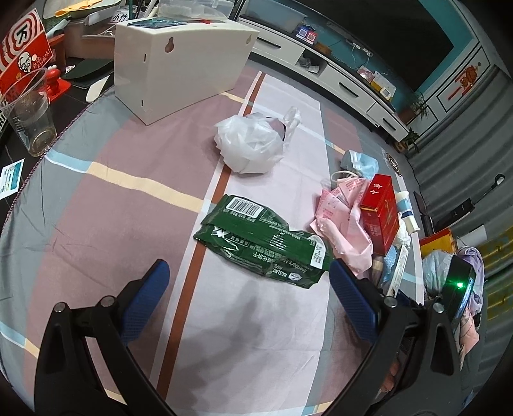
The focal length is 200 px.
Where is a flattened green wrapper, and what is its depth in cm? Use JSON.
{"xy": [256, 239], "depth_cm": 15.8}
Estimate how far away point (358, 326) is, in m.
0.066
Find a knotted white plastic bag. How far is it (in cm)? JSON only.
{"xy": [249, 144], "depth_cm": 18.0}
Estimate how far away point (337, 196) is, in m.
0.237
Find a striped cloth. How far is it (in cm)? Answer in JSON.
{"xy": [112, 192], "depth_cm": 15.4}
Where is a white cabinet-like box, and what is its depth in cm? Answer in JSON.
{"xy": [180, 64], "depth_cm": 16.2}
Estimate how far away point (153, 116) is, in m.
0.198
